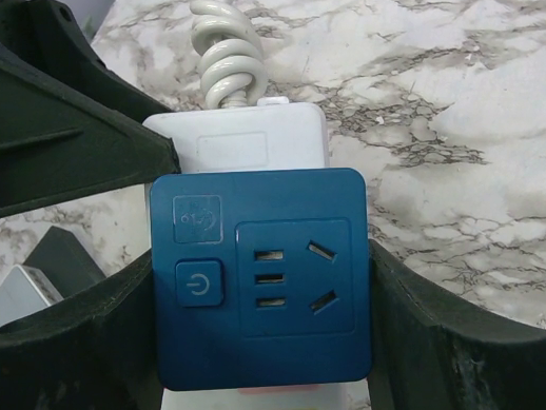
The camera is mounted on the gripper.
Estimate the distance from the camera to the surface at (353, 190). [centimetres] No need to be exact. Leave out the unit.
Answer: 11
The surface at (358, 98) and the surface at (119, 229): which of them is farther from the lens?
Answer: surface at (119, 229)
What's the z-distance of the surface at (152, 334) from the camera (centimetres)? No need to be exact. Leave out the unit.
Answer: 11
Given 80 centimetres, is the surface at (466, 22) nearer the camera than that?
Answer: yes
